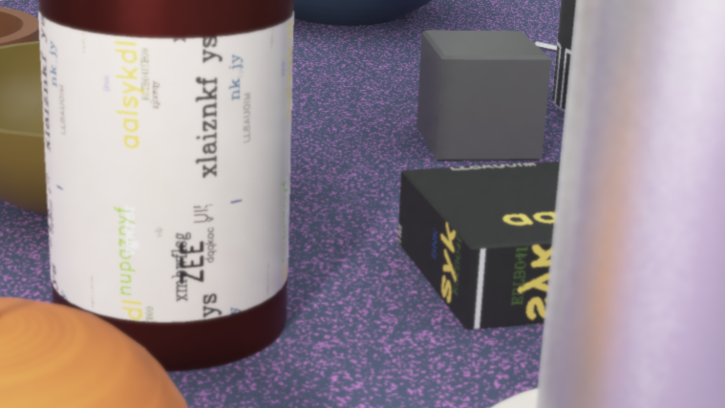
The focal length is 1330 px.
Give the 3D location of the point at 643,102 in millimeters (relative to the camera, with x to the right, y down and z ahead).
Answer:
(44, -16, 207)

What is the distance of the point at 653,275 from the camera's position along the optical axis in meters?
0.21

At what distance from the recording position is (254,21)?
33.5cm

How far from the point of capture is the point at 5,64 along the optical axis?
507 millimetres

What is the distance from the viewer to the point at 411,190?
1.413ft

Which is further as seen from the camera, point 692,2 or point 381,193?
point 381,193

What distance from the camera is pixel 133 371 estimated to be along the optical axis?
0.23 m

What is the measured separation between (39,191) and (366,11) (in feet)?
1.09

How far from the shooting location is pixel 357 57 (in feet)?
2.23

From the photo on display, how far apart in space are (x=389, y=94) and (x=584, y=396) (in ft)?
1.31

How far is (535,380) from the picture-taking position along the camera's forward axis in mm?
362

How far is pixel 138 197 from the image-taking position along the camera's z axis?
0.34 meters

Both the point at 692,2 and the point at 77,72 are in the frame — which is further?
the point at 77,72

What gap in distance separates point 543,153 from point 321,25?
233 mm

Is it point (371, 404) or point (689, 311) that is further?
point (371, 404)

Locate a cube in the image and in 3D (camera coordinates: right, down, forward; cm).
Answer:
[482, 96], at (4.7, -4.2, 52.3)

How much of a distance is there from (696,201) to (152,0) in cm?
16.1

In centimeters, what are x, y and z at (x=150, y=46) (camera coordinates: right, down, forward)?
(-5.2, -3.9, 32.6)
